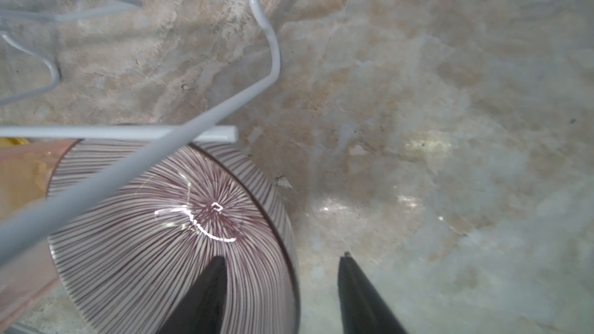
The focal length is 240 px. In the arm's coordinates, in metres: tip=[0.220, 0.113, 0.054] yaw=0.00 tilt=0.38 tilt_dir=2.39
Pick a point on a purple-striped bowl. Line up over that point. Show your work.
Purple-striped bowl: at (162, 253)
Spot straight below the gripper: (300, 211)
Error right in the picture ~ -0.073 m
Error up in the picture ~ -0.021 m
Picture right, in the arm's axes = (cos(yaw), sin(yaw)) = (cos(0.00), sin(0.00)) = (1.000, 0.000)
Picture up, in the arm's axes = (-sin(yaw), cos(yaw)) = (0.000, 1.000)
Move = error right * picture right + error up * picture up = -0.073 * (1.000, 0.000) + (-0.021) * (0.000, 1.000) = (-0.073, -0.021) m
New position = tip + move = (0.220, 0.113) + (-0.073, -0.021) = (0.147, 0.092) m
Length of the move = sqrt((-0.073)**2 + (-0.021)**2) = 0.076 m
Lined up before moving (within 0.02 m)? 0.076 >= 0.02, so no
